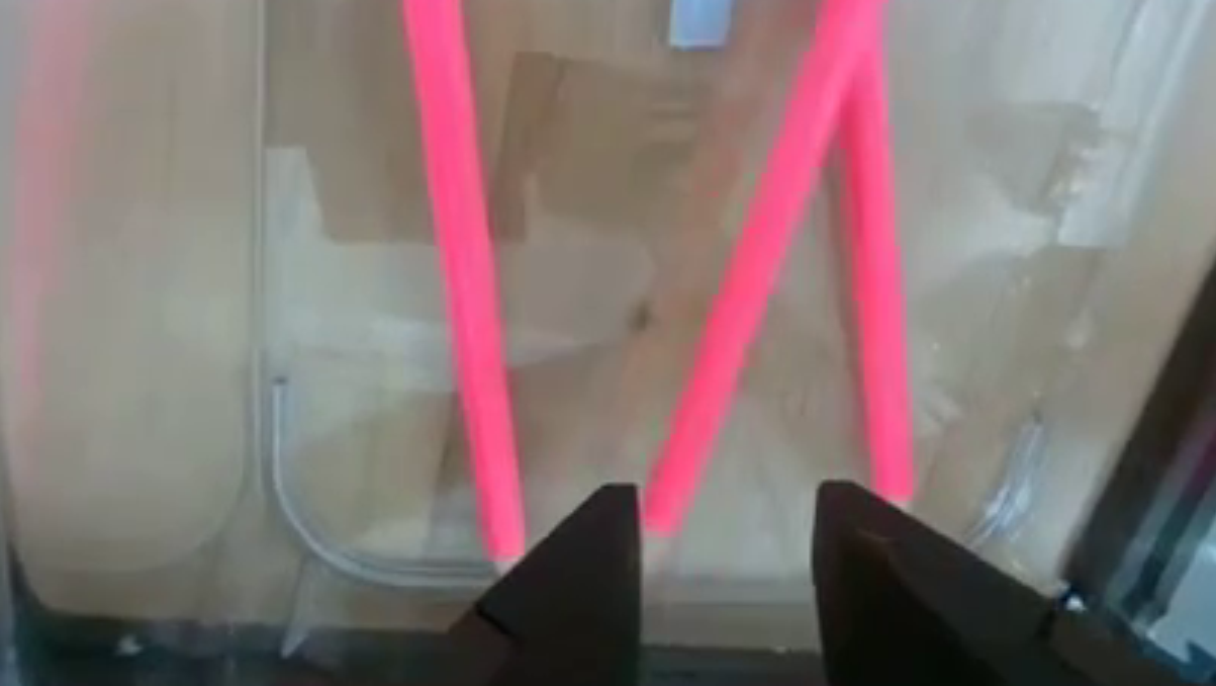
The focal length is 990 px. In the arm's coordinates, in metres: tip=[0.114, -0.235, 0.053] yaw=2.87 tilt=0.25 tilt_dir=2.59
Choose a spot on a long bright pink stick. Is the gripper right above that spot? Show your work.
Long bright pink stick: pixel (853, 37)
Going straight down, the gripper lands at: (591, 315)
Offset right in the picture ≈ 0.043 m
Offset up in the picture ≈ 0.045 m
Picture right, in the arm's axes = (cos(yaw), sin(yaw)) = (cos(2.87), sin(2.87)) = (-0.963, 0.268)
Picture up, in the arm's axes = (-sin(yaw), cos(yaw)) = (-0.268, -0.963)
Move = offset right * picture right + offset up * picture up = 0.043 * (-0.963, 0.268) + 0.045 * (-0.268, -0.963) = (-0.053, -0.032) m
New position = tip + move = (0.114, -0.235) + (-0.053, -0.032) = (0.061, -0.267) m
Distance to move = sqrt((-0.053)^2 + (-0.032)^2) = 0.062 m
Lined up (within 0.02 m)? 0.062 >= 0.02, so no
